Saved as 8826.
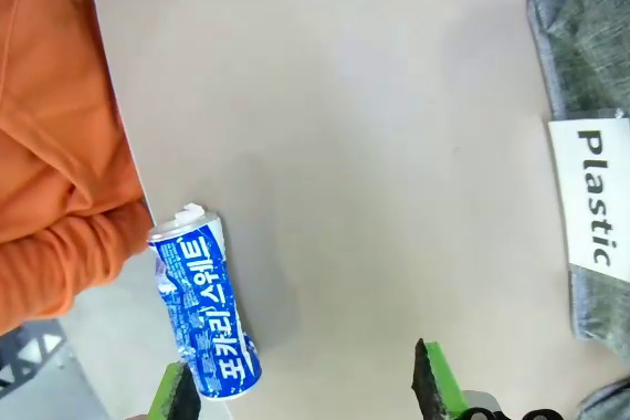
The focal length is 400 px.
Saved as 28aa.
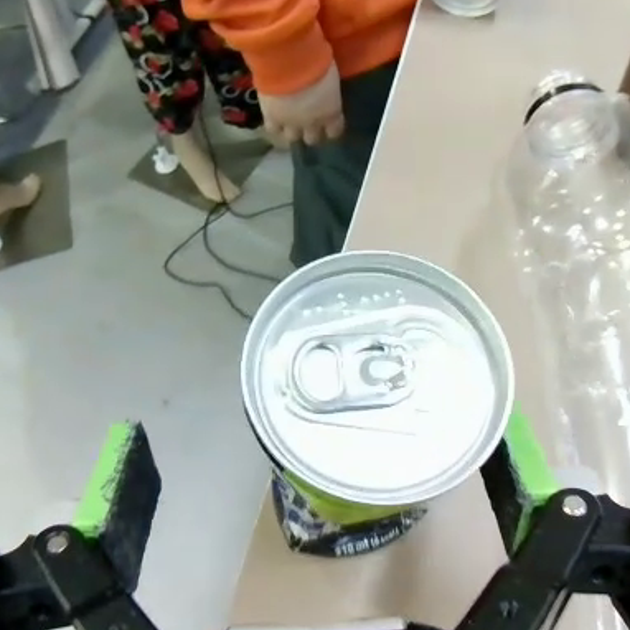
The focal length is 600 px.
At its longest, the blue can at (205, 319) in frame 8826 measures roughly 5.2 inches.
